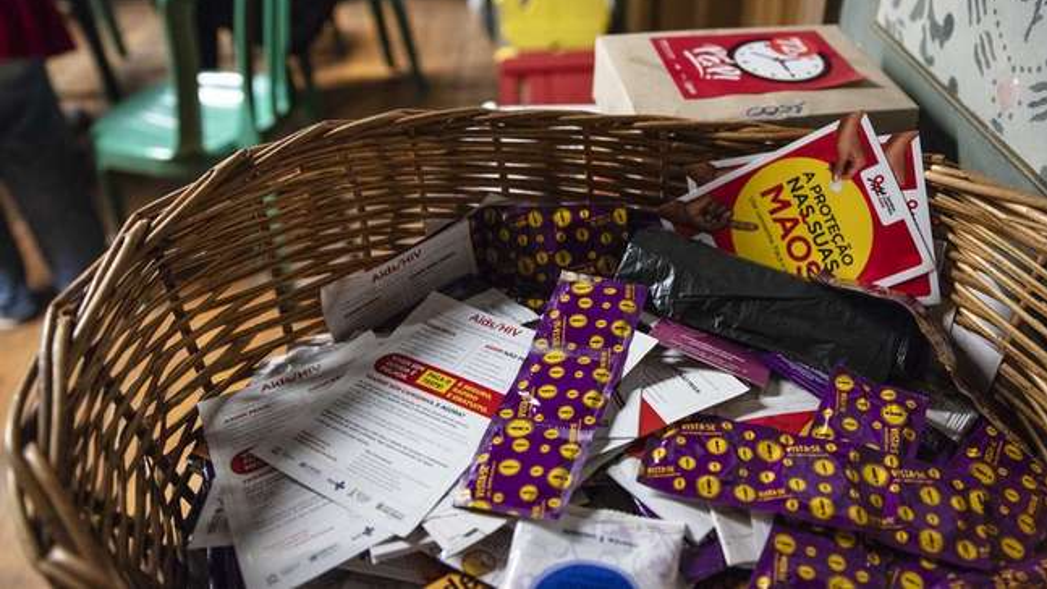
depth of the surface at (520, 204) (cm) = 47.7
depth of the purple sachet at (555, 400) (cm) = 40.7
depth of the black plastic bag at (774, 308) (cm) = 43.5
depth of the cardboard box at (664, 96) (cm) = 50.3
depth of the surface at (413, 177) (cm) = 47.4
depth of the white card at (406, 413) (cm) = 42.1
